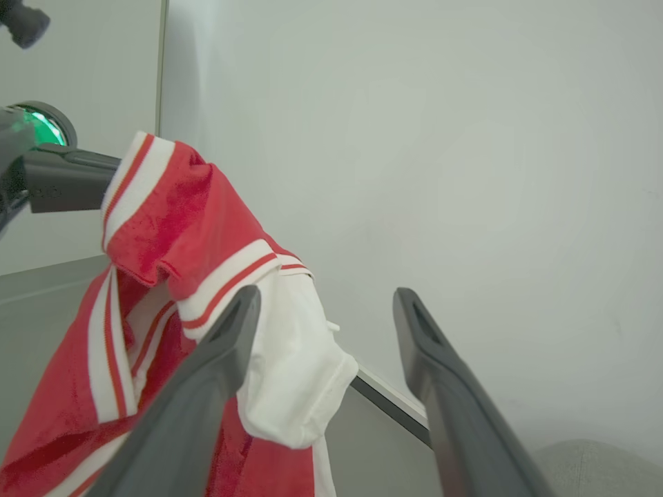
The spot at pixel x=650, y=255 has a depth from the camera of 17.3 inches.
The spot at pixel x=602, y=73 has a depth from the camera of 17.7 inches.
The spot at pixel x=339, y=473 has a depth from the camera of 23.8 inches.
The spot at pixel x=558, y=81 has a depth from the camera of 19.0 inches.
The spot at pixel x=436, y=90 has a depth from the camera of 23.4 inches.
